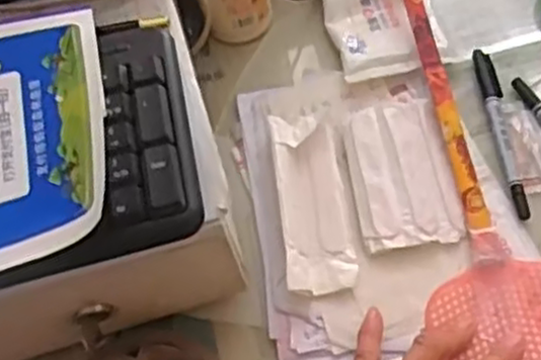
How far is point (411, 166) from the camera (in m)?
0.491
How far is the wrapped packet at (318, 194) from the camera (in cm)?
48.0
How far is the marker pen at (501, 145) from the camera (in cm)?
52.3
